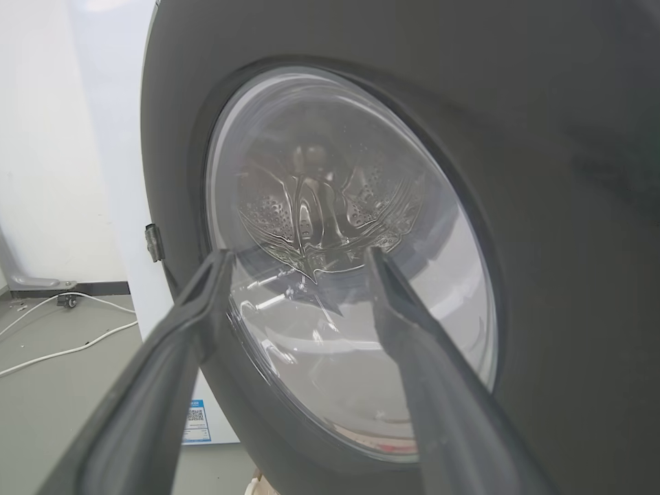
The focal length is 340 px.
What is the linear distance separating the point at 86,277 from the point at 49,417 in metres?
0.535

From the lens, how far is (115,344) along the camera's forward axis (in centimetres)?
88.9

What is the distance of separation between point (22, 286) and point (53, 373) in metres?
0.439

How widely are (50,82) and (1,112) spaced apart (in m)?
0.176

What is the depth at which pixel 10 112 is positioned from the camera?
836 mm

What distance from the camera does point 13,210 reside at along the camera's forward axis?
951 mm

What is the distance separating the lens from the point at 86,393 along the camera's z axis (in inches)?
29.14

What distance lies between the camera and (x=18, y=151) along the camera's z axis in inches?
34.76

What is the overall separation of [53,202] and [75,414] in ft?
2.118

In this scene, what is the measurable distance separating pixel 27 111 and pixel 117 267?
20.39 inches

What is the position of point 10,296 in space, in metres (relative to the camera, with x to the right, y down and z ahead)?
(-1.096, 0.171, 1.055)

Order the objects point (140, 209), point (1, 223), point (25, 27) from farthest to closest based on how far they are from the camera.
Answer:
point (1, 223), point (25, 27), point (140, 209)

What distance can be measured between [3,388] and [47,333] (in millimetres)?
206

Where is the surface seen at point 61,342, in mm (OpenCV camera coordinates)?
(-759, 271, 891)

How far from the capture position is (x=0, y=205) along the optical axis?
93.9 cm

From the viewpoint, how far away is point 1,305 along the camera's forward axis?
1.033m

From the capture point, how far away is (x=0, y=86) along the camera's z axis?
80.3 cm

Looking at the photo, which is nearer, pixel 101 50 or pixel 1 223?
pixel 101 50

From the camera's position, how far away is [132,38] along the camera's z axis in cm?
33.4

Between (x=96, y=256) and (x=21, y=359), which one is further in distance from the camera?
(x=96, y=256)

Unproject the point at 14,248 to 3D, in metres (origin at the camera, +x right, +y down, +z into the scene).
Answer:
(-1.027, 0.005, 1.001)

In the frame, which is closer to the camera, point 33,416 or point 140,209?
point 140,209

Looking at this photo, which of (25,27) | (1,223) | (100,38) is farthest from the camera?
(1,223)
